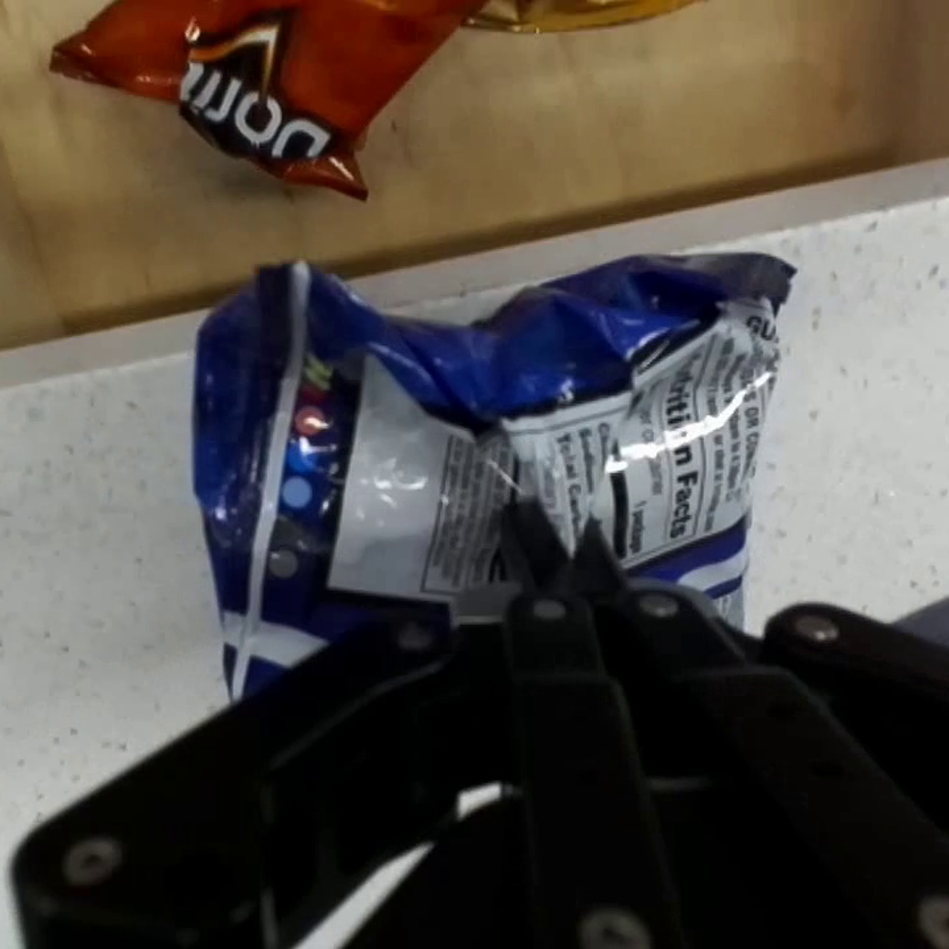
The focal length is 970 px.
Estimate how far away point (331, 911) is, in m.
0.11
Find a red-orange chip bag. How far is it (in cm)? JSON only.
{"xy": [280, 70], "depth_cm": 30.5}
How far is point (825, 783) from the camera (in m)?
0.09
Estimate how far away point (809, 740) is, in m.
0.10
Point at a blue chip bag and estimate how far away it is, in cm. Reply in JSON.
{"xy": [385, 423], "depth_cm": 15.6}
